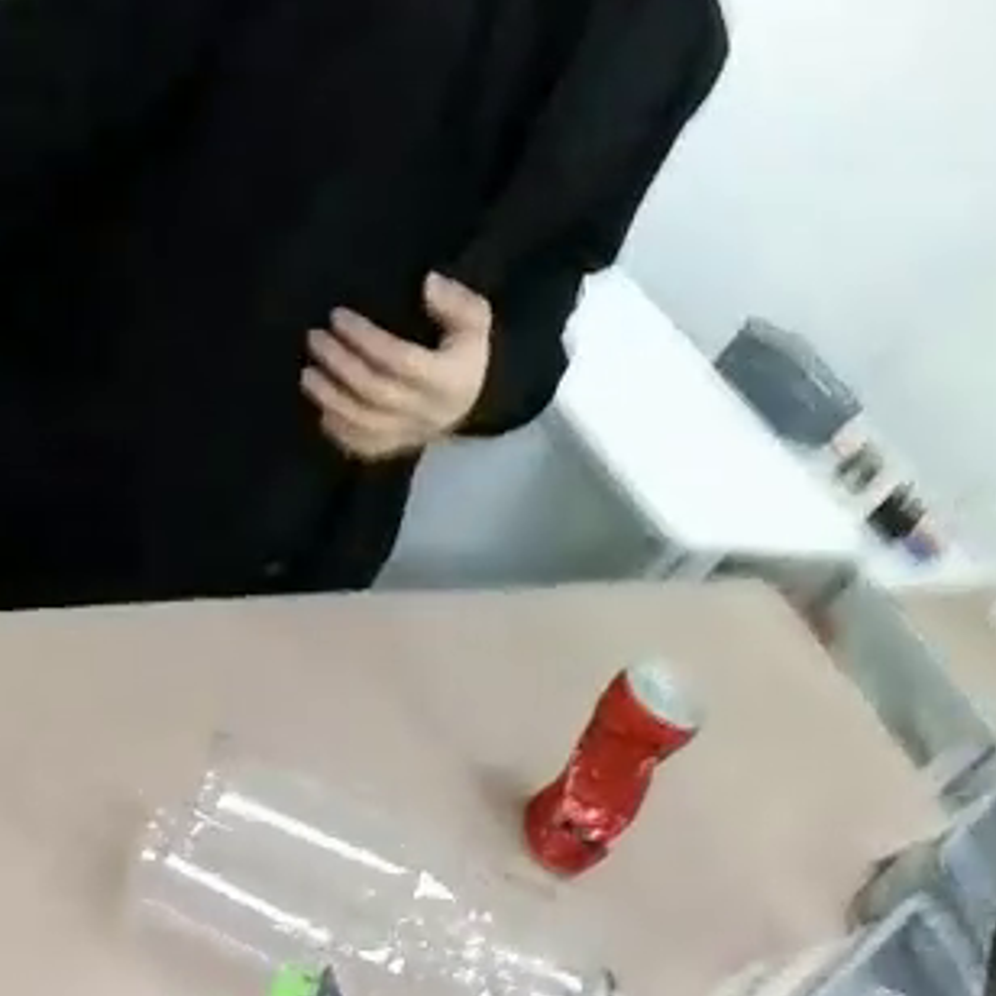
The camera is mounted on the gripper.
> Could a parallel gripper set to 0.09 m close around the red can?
yes
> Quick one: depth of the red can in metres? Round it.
0.62 m
